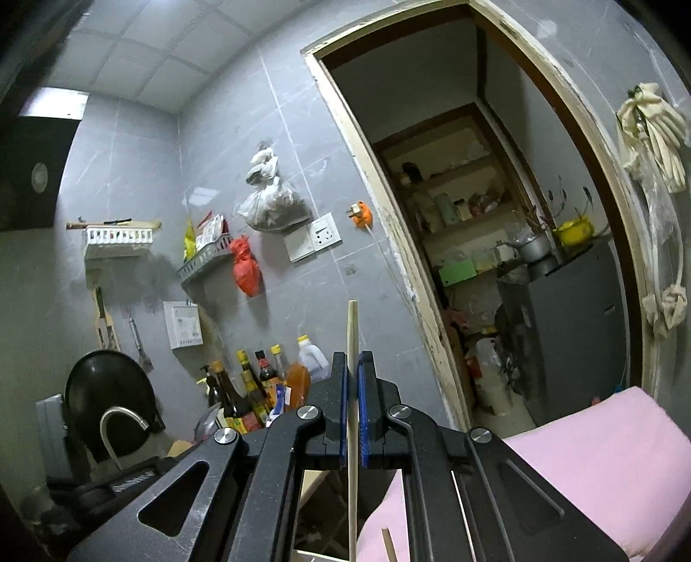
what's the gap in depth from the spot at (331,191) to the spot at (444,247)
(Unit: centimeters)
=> 115.4 centimeters
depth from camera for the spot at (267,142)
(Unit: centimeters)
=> 78.4 centimeters
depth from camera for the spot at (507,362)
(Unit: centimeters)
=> 142.3 centimeters
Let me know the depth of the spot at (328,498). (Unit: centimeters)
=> 66.0 centimeters
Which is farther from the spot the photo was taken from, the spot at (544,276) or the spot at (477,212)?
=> The spot at (477,212)
